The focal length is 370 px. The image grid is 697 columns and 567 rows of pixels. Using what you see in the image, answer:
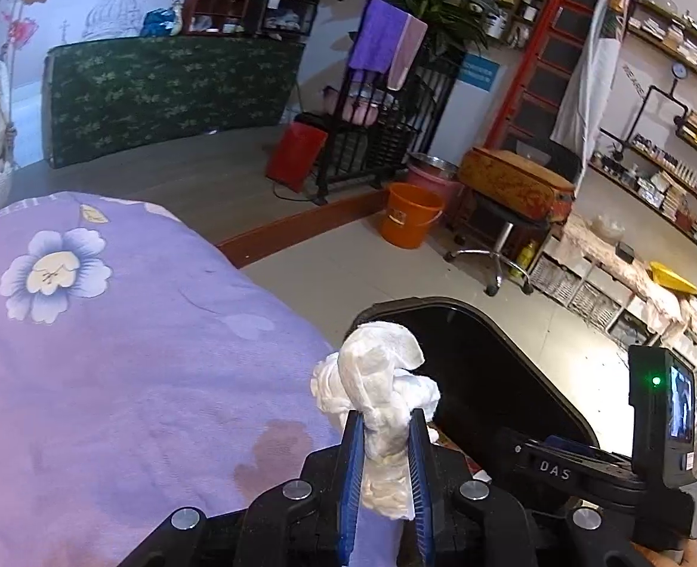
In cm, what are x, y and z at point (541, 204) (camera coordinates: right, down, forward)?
(80.4, -35.9, 137.8)

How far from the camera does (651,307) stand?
1.41 meters

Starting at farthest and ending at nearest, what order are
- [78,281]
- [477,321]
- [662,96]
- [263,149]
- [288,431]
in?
1. [263,149]
2. [662,96]
3. [477,321]
4. [78,281]
5. [288,431]

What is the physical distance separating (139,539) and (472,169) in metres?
1.74

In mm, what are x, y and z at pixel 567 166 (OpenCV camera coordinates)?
(1089, -638, 1570)

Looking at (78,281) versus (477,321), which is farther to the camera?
(477,321)

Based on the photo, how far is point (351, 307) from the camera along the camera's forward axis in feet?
4.46

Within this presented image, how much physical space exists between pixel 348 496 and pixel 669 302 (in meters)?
2.09

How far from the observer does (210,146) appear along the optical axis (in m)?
2.10

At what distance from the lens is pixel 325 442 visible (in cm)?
21.6

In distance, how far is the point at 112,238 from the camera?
0.34m

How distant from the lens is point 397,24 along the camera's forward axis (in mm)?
1297

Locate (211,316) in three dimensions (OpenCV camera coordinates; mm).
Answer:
(-111, 24, 281)

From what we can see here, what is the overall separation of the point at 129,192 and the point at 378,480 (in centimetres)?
177.3

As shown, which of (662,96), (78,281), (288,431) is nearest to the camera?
(288,431)

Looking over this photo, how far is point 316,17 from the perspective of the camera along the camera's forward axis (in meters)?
2.41

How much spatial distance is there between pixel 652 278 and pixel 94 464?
2255mm

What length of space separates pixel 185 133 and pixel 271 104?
76.3 cm

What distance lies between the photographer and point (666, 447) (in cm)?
12.2

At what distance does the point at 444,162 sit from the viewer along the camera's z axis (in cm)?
212.0

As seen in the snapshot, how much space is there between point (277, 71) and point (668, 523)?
306.1 centimetres

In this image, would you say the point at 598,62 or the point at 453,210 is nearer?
the point at 598,62
